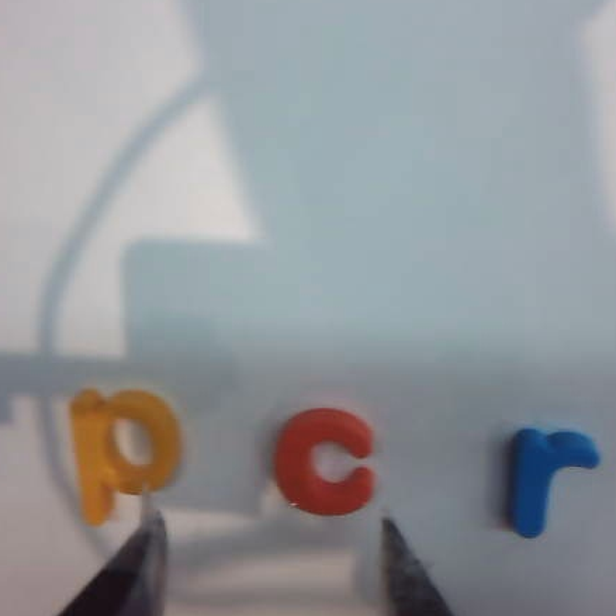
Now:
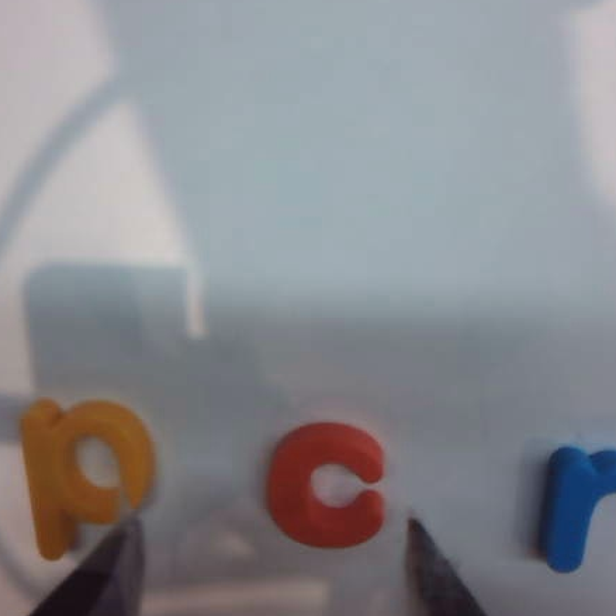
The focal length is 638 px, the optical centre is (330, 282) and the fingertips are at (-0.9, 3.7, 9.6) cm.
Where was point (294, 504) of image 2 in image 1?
[296, 477]
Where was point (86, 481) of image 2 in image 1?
[123, 458]
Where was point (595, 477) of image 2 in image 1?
[550, 454]
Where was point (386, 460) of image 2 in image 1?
[374, 439]
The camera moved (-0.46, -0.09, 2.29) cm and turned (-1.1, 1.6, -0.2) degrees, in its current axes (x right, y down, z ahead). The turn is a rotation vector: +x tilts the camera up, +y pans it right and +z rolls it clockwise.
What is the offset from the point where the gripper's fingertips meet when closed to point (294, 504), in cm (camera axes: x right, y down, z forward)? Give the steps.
Same point in image 1: (296, 477)
Lens distortion: small
Corrected for the turn = (296, 477) rotated by (1.1, -1.6, 0.2) degrees = (278, 464)
Shift in y = 464 - 504 = -40 px
Pixels from centre = 464 - 282 = 182 px
Depth = (focal length · move down - pixels from centre · move ahead) / shift = (638 · (-0.09) - 182 · 2.29) / (-40) = (-57.42 - 416.78) / (-40) = -474.2 / (-40) = 11.9 cm
Right of the camera = (x - centre x) · depth / focal length = (294 - 330) · 11.9 / 638 = -0.7 cm
Down from the camera = (y - centre y) · depth / focal length = (504 - 282) · 11.9 / 638 = 4.1 cm
From the fingertips = (right, down, depth) - fingertips = (-0.7, 4.1, 11.9) - (-0.9, 3.7, 9.6) = (0.2, 0.4, 2.3) cm
Would the fingertips close on that exact spot? no
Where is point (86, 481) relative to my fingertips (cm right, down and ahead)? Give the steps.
Same point in image 1: (123, 458)
Lens distortion: small
Corrected for the turn = (123, 458) rotated by (1.1, -1.6, 0.2) degrees = (104, 446)
Shift in y = 446 - 481 = -35 px
Pixels from centre = 446 - 282 = 164 px
Depth = (focal length · move down - pixels from centre · move ahead) / shift = (638 · (-0.09) - 164 · 2.29) / (-35) = (-57.42 - 375.56) / (-35) = -432.98 / (-35) = 12.4 cm
Right of the camera = (x - centre x) · depth / focal length = (86 - 330) · 12.4 / 638 = -4.7 cm
Down from the camera = (y - centre y) · depth / focal length = (481 - 282) · 12.4 / 638 = 3.9 cm
From the fingertips = (right, down, depth) - fingertips = (-4.7, 3.9, 12.4) - (-0.9, 3.7, 9.6) = (-3.8, 0.2, 2.8) cm
Would the fingertips close on that exact spot? no
